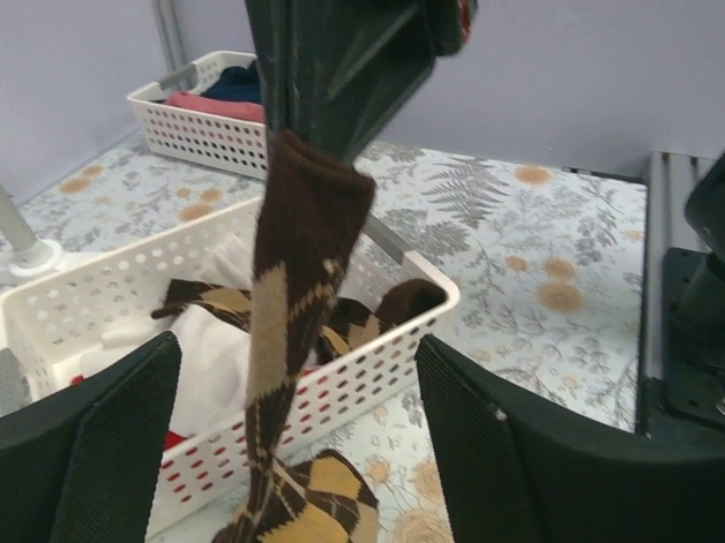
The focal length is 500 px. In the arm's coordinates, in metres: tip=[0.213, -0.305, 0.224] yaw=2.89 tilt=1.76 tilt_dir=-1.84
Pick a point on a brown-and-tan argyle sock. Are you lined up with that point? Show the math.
Brown-and-tan argyle sock: pixel (309, 512)
Going straight down, the gripper lands at: (300, 344)
Gap right in the image ~ -0.006 m
Gap up in the image ~ 0.016 m (as if seen from straight overhead; perspective puts the point's pixel below the landing spot)
Image right, in the arm's axes = (cos(yaw), sin(yaw)) = (cos(2.89), sin(2.89)) = (-0.969, 0.249)
Image up, in the arm's axes = (-sin(yaw), cos(yaw)) = (-0.249, -0.969)
Move = gap right * image right + gap up * image up = -0.006 * (-0.969, 0.249) + 0.016 * (-0.249, -0.969) = (0.002, -0.017) m
Target = tip + move = (0.213, -0.305) + (0.002, -0.017) = (0.215, -0.322) m
Length of the move = sqrt(0.002**2 + (-0.017)**2) = 0.017 m
Lined up (within 0.02 m)? 0.017 < 0.02, so yes
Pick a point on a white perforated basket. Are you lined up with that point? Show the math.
White perforated basket: pixel (51, 317)
Going straight down, the gripper lands at: (300, 344)
Gap right in the image ~ -0.222 m
Gap up in the image ~ 0.195 m
Image right, in the arm's axes = (cos(yaw), sin(yaw)) = (cos(2.89), sin(2.89)) = (-0.969, 0.249)
Image up, in the arm's axes = (-sin(yaw), cos(yaw)) = (-0.249, -0.969)
Move = gap right * image right + gap up * image up = -0.222 * (-0.969, 0.249) + 0.195 * (-0.249, -0.969) = (0.167, -0.244) m
Target = tip + move = (0.213, -0.305) + (0.167, -0.244) = (0.380, -0.549) m
Length of the move = sqrt(0.167**2 + (-0.244)**2) = 0.296 m
Lined up (within 0.02 m)? 0.296 >= 0.02, so no
